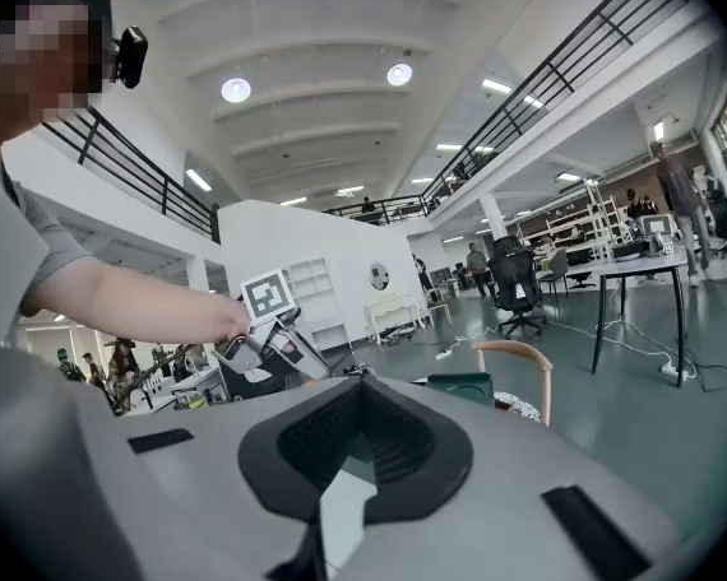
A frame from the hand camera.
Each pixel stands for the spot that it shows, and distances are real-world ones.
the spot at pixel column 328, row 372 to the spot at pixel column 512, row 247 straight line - 2.25 m
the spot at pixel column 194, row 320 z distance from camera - 0.24 m
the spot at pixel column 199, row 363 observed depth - 2.49 m
